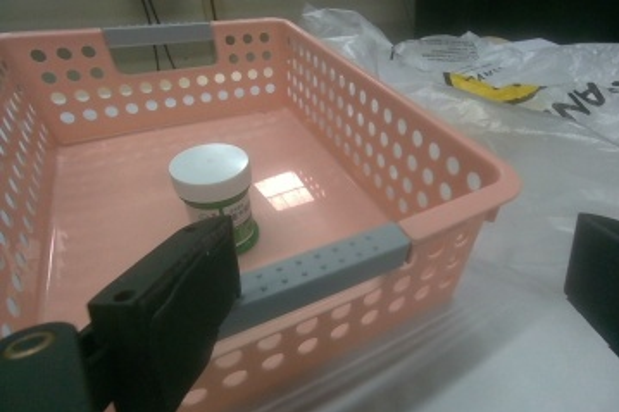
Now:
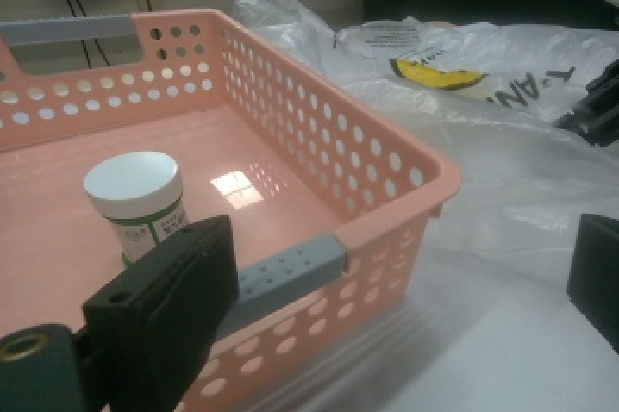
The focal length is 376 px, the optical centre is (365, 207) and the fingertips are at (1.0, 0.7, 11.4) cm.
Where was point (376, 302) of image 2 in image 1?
[425, 301]
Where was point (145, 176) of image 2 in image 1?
[222, 165]
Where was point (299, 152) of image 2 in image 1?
[355, 154]
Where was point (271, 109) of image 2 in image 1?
[330, 112]
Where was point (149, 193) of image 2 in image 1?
[225, 180]
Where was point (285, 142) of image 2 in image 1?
[341, 144]
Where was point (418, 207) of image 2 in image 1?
[477, 207]
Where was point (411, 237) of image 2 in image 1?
[464, 239]
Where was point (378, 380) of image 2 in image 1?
[423, 376]
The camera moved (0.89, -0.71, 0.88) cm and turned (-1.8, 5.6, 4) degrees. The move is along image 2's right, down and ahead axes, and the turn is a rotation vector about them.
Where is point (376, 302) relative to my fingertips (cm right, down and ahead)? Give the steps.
In image 1: (425, 301)
Lens distortion: small
With the camera's turn undone = (425, 301) rotated by (1.8, -5.6, -4) degrees = (393, 284)
Shift in y = 284 - 302 = -18 px
Pixels from centre = 284 - 207 = 77 px
Depth = (focal length * move down - pixels from centre * move ahead) / shift = (376 * (-0.71) - 77 * 0.88) / (-18) = (-266.96 - 67.76) / (-18) = -334.72 / (-18) = 18.6 cm
Right of the camera = (x - centre x) * depth / focal length = (376 - 365) * 18.6 / 376 = 0.5 cm
Down from the camera = (y - centre y) * depth / focal length = (302 - 207) * 18.6 / 376 = 4.7 cm
From the fingertips = (right, down, depth) - fingertips = (0.5, 4.7, 18.6) - (1.0, 0.7, 11.4) = (-0.5, 4.0, 7.2) cm
Between the fingers? no
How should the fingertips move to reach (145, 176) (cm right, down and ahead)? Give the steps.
In image 1: (222, 165)
Lens distortion: small
With the camera's turn undone = (222, 165) rotated by (1.8, -5.6, -4) degrees = (174, 163)
Shift in x = 174 - 145 = 29 px
Pixels from centre = 174 - 365 = -191 px
Depth = (focal length * move right - pixels from centre * move ahead) / shift = (376 * 0.89 - (-191) * 0.88) / 29 = (334.64 - (-168.08)) / 29 = 502.72 / 29 = 17.3 cm
Right of the camera = (x - centre x) * depth / focal length = (145 - 365) * 17.3 / 376 = -10.1 cm
Down from the camera = (y - centre y) * depth / focal length = (176 - 207) * 17.3 / 376 = -1.4 cm
From the fingertips = (right, down, depth) - fingertips = (-10.1, -1.4, 17.3) - (1.0, 0.7, 11.4) = (-11.1, -2.1, 5.9) cm
Between the fingers? no
